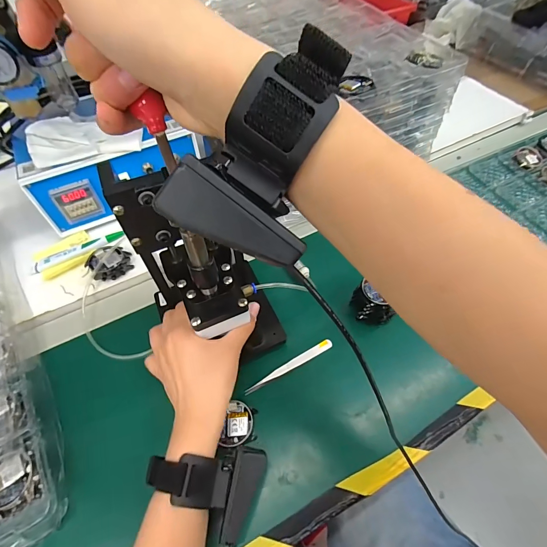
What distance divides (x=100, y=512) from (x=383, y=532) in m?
0.35

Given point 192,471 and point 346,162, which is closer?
point 346,162

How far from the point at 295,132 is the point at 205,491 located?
0.28 m

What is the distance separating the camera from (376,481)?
0.32 meters

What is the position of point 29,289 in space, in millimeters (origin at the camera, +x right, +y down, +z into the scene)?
(-325, 21, 439)

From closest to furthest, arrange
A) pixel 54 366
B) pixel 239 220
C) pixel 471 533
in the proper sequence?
pixel 239 220, pixel 54 366, pixel 471 533

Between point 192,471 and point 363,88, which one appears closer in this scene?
point 192,471

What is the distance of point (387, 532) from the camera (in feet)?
1.43

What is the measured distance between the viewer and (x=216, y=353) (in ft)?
1.00

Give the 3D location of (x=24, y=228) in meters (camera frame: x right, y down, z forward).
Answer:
(-0.388, -0.070, 0.514)

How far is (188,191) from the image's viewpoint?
0.15 m

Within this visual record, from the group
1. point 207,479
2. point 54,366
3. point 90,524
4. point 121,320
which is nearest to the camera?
point 207,479

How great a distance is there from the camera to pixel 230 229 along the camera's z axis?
15.5 cm

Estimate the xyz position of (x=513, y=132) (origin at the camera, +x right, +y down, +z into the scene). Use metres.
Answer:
(0.459, -0.269, 0.631)

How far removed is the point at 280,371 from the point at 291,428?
6.1 centimetres

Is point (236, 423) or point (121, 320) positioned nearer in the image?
point (236, 423)

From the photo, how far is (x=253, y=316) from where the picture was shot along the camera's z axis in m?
0.34

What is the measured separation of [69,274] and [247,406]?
30.4 cm

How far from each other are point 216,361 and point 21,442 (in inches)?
8.01

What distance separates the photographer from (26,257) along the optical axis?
1.584 ft

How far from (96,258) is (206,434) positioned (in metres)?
0.29

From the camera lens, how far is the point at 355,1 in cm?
55.9

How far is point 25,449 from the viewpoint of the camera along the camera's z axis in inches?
12.35
